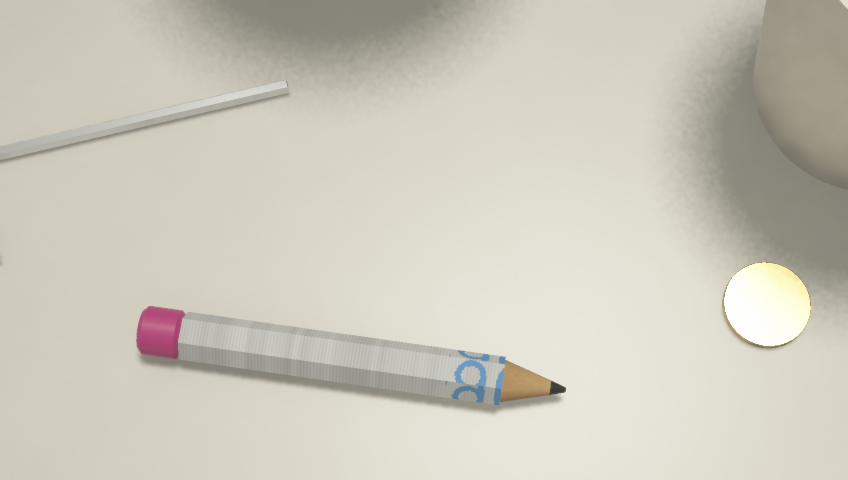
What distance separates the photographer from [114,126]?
352 millimetres

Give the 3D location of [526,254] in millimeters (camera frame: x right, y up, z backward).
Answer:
(23, -3, -346)

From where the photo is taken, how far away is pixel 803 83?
30.8 centimetres

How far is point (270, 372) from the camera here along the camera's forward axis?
1.093ft

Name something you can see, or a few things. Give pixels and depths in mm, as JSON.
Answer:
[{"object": "pencil", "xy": [337, 357], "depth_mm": 329}]

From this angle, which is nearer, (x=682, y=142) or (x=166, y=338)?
(x=166, y=338)

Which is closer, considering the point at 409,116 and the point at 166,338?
the point at 166,338

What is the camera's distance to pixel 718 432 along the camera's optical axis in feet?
1.096

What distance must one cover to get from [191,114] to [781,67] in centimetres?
13.0

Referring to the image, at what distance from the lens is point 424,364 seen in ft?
1.079

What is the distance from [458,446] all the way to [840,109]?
0.345 ft

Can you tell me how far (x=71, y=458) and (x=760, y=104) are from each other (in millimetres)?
169

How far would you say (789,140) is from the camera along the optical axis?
0.341m

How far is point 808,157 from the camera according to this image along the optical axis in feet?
1.116

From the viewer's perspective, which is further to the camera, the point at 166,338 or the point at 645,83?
the point at 645,83

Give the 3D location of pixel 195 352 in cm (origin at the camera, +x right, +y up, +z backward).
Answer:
(-4.8, -2.4, -33.2)

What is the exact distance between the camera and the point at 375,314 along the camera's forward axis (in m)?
0.342

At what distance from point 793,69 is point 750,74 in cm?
4.9
